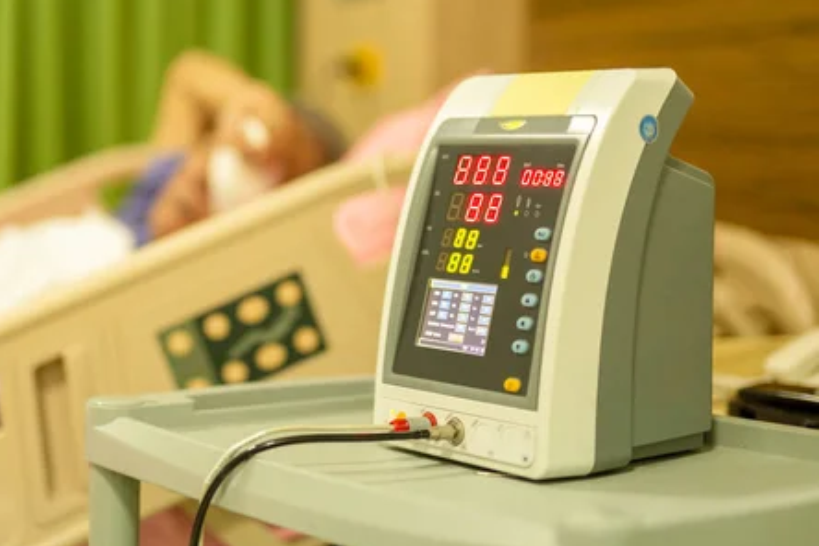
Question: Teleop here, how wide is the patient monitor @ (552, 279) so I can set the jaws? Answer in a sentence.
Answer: The patient monitor @ (552, 279) measures 0.203 m across.

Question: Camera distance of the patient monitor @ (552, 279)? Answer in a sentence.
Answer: The patient monitor @ (552, 279) appears at a camera distance of 1.032 m.

